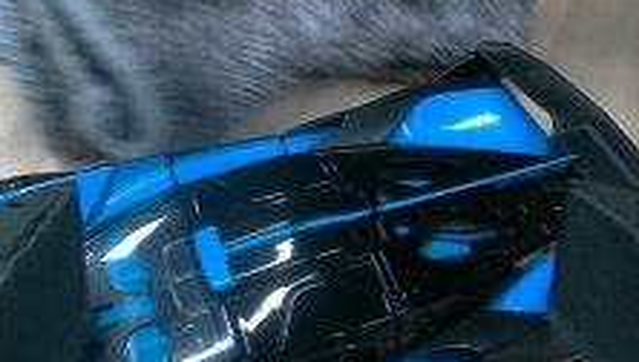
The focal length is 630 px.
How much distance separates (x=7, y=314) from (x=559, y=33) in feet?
0.62

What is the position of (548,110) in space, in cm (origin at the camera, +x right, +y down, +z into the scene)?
(4.9, -1.5, 14.0)

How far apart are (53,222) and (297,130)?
67mm

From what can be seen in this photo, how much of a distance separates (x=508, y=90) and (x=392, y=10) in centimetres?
4.1

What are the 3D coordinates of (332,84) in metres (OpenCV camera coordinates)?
(0.003, -0.027, 0.178)

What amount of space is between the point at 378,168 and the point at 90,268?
5.8cm

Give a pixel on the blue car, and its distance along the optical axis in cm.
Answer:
(283, 294), 10.6 cm

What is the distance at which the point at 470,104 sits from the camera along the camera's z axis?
140 mm

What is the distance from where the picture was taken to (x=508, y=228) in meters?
0.12

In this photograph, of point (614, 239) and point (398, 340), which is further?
point (398, 340)

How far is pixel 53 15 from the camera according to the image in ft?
0.41

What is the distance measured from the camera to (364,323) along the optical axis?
0.351ft

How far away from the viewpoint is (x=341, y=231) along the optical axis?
4.41 inches

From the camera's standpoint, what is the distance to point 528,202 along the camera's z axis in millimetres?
126

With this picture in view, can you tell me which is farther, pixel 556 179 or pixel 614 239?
pixel 556 179

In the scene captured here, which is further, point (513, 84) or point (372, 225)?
point (513, 84)

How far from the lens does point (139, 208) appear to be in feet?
0.38

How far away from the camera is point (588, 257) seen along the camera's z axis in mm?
84
